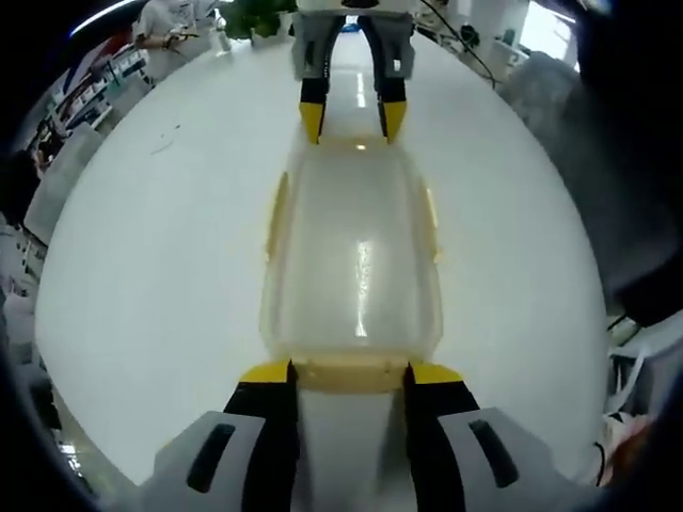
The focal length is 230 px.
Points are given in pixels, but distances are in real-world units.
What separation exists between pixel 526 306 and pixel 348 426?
0.156m

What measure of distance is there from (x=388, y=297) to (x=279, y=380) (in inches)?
3.06

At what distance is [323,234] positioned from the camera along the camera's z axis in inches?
5.87

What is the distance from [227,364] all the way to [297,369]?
0.055m

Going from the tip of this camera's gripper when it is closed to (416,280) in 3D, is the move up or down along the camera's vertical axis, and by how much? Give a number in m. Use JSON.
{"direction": "up", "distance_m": 0.035}

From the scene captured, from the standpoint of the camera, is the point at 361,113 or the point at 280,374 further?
the point at 361,113

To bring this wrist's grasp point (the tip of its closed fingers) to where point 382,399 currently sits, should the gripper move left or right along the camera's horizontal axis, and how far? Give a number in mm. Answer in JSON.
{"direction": "right", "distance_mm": 22}

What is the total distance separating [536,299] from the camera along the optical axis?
136 millimetres

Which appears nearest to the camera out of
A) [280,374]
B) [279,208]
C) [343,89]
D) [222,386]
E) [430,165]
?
[280,374]

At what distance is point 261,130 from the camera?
0.217 metres

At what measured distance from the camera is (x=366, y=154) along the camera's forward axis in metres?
0.192

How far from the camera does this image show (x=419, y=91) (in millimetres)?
262

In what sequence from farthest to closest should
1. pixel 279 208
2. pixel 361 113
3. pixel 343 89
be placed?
pixel 343 89
pixel 361 113
pixel 279 208

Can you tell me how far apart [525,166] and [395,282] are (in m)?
0.239

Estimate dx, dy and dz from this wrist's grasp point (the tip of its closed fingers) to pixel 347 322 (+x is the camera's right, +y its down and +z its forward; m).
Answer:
(0.002, -0.012, 0.003)

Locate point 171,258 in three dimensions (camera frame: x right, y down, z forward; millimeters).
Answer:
(-154, 3, 153)

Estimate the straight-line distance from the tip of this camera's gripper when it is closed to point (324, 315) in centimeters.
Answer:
2.0

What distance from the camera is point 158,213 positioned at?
17.4cm

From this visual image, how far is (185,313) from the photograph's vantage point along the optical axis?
0.441 feet

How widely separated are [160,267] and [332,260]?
157mm

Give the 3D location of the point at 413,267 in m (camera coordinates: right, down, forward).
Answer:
(0.041, 0.007, 0.139)

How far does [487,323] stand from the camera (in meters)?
0.131

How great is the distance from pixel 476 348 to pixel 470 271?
0.182 ft

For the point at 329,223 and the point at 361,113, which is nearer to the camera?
the point at 329,223

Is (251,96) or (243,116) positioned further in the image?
(251,96)

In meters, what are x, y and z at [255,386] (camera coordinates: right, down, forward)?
(-0.039, 0.055, 0.078)

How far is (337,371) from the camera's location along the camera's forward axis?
11.0 cm
